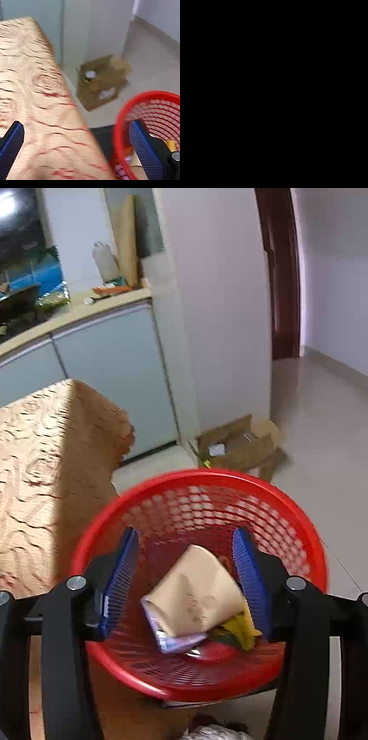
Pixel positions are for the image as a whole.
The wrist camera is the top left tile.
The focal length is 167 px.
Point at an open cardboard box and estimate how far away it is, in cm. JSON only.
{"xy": [100, 81], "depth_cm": 94.4}
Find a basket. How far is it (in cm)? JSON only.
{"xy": [160, 94], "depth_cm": 28.4}
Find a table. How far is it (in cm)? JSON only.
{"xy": [24, 54], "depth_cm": 32.5}
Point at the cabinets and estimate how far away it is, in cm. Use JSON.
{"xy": [29, 3], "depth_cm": 82.0}
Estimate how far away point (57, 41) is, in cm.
110.3
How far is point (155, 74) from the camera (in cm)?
137.2
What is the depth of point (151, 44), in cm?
175.5
